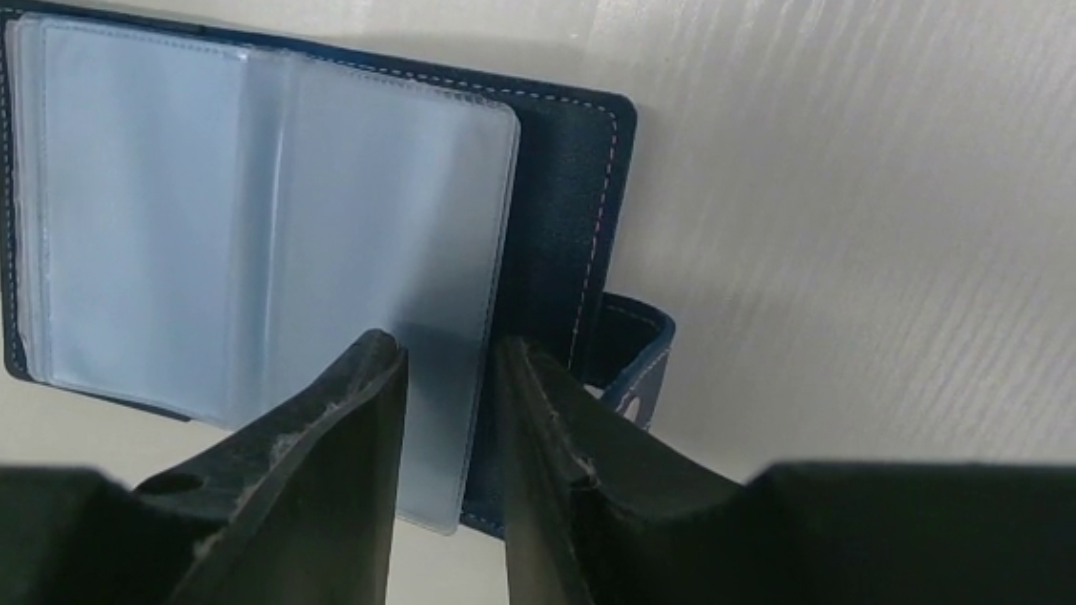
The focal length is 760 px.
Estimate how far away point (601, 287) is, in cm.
16.4
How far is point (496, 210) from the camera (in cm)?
16.1
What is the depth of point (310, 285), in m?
0.177
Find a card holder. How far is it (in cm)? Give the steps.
Location: (229, 203)
Opposite edges: (0, 220), (671, 337)
Apparent size = √((671 - 0)² + (337 - 220)²) = 681 px
True size ≈ 17.0 cm
Depth = focal length · true size / apparent size = 760 · 17.0 / 681 = 19.0 cm
